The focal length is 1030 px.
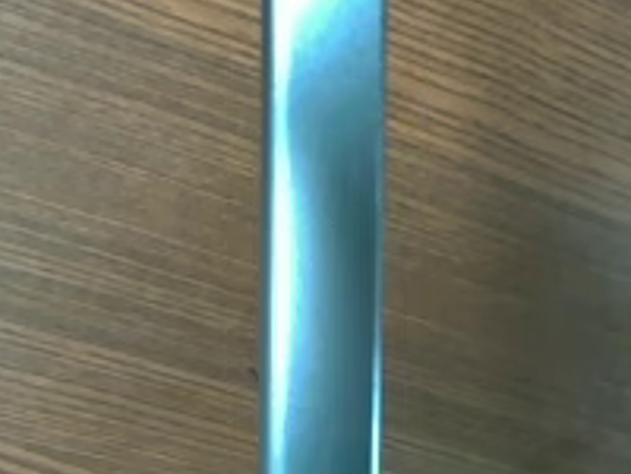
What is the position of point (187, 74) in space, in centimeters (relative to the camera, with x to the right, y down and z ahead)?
(-3.2, -4.1, 25.5)

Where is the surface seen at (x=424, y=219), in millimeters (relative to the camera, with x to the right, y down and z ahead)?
(29, -5, 275)

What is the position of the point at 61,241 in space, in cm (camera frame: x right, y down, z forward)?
(-6.5, 0.1, 26.4)

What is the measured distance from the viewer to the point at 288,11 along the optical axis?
0.066 metres

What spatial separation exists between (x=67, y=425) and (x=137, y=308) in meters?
0.039

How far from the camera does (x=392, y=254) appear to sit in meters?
0.276

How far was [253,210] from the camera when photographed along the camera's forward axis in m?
0.268

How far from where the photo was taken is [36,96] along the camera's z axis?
0.252 m

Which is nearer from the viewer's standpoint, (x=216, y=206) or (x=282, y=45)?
(x=282, y=45)

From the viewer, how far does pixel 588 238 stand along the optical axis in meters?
0.282

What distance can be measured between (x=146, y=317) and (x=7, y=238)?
0.041 metres

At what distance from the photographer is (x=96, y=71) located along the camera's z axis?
252 millimetres

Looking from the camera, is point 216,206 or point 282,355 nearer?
point 282,355

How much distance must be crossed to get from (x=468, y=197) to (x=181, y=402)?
0.096 meters

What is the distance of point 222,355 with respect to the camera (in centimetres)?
28.0

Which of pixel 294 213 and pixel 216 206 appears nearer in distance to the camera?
pixel 294 213

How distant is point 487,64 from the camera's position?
26.3 centimetres

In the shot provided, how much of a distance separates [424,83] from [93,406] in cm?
12.4

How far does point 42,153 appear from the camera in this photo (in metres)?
0.257

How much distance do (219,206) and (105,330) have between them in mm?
45

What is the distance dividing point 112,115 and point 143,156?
0.013m
